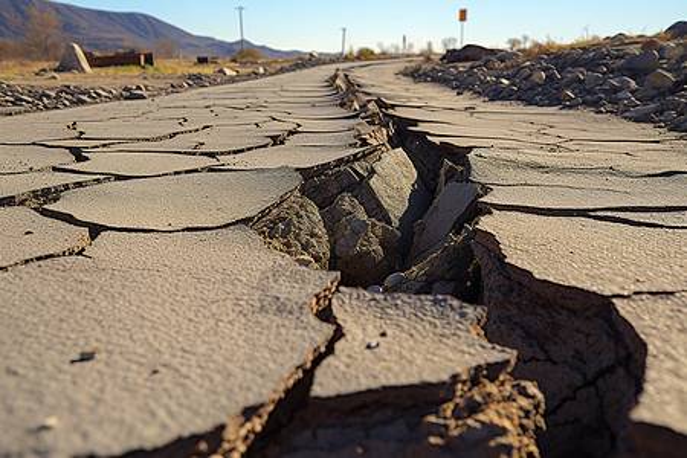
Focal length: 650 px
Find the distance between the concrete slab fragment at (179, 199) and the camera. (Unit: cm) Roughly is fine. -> The depth is 263 cm.
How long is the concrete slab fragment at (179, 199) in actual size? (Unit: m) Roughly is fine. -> Somewhere around 1.00 m.
